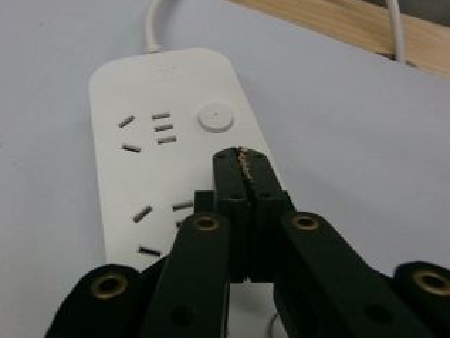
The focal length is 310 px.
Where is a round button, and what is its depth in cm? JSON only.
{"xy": [217, 117], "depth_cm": 12.8}
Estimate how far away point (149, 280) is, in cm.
6.3
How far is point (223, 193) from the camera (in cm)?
7.9
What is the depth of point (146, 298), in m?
0.06
